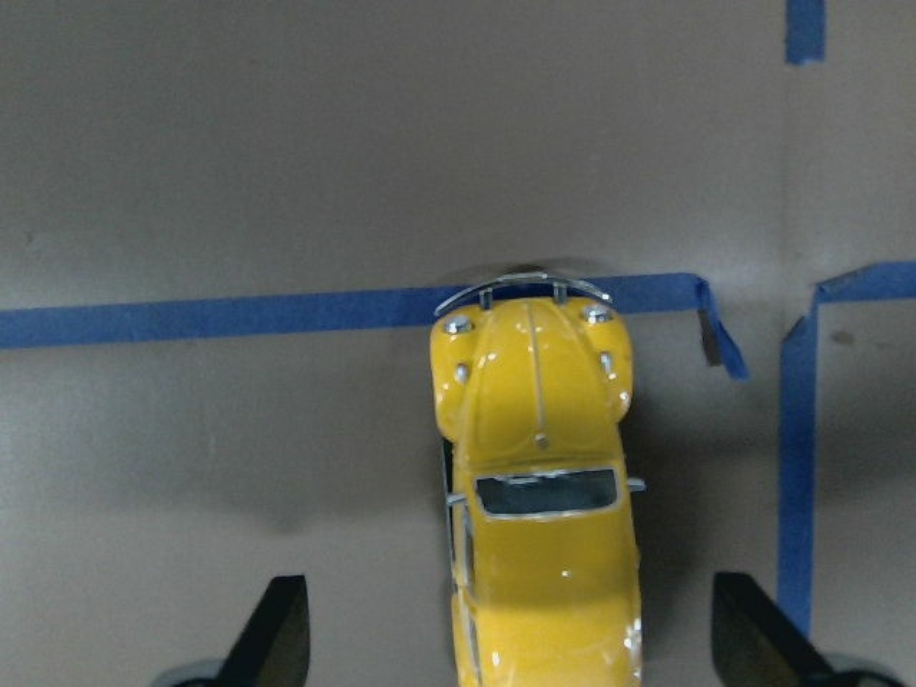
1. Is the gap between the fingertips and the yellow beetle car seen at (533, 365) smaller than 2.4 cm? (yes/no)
No.
